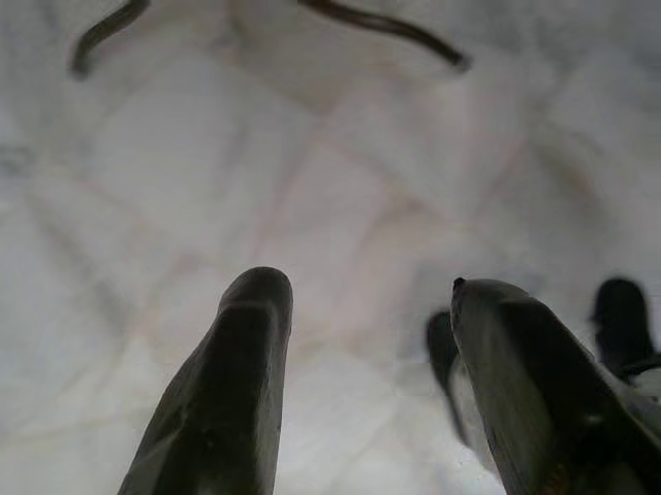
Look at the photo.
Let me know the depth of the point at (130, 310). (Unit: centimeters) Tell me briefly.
In camera coordinates, the point at (130, 310) has a depth of 69.2 cm.
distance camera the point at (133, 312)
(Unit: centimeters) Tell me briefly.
The distance from the camera to the point at (133, 312) is 69.0 cm.
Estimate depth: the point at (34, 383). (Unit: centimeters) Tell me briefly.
The distance from the camera to the point at (34, 383) is 73.5 cm.
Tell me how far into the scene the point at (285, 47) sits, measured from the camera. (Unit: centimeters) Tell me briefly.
The range from the camera to the point at (285, 47) is 79.5 cm.
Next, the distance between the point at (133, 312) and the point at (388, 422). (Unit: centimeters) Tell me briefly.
The point at (133, 312) and the point at (388, 422) are 45.0 cm apart.
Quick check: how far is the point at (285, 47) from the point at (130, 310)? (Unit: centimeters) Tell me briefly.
Taking depth into account, the point at (285, 47) and the point at (130, 310) are 56.0 cm apart.
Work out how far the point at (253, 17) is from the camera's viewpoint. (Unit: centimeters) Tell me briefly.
Along the camera's viewing axis, the point at (253, 17) is 81.2 cm out.
